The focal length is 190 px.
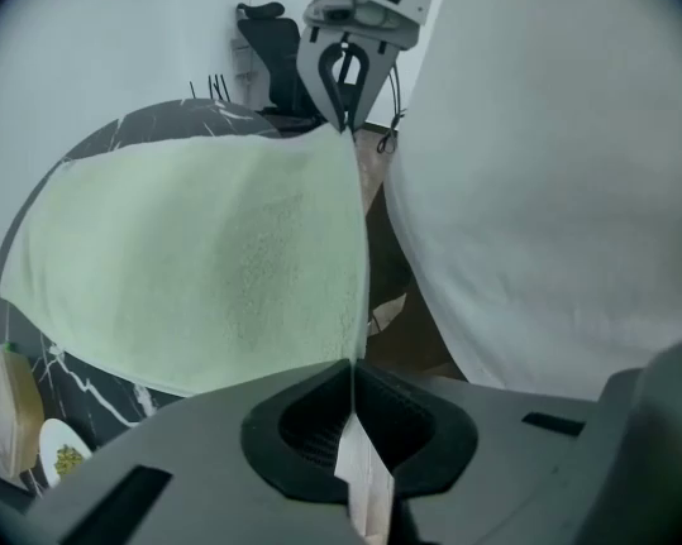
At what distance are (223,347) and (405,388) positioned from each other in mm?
136

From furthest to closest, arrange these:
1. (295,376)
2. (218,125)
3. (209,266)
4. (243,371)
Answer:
1. (218,125)
2. (209,266)
3. (243,371)
4. (295,376)

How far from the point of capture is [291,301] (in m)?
0.140

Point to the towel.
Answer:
(204,263)

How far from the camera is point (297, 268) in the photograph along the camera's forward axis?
0.146 meters

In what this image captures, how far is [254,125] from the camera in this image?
0.250 m

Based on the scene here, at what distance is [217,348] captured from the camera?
0.133 meters

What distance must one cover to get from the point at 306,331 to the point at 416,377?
79 millimetres

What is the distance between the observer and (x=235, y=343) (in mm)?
134

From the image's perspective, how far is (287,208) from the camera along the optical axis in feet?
0.535

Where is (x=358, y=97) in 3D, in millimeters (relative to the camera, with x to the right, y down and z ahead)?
(17, -177, 152)

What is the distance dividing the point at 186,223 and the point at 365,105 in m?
0.217

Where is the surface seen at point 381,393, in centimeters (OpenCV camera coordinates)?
(1.9, 5.8, 8.2)

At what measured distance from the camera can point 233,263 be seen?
15.2 centimetres

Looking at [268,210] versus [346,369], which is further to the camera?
[268,210]

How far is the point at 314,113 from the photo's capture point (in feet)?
3.549

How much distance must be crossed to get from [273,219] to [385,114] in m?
1.918
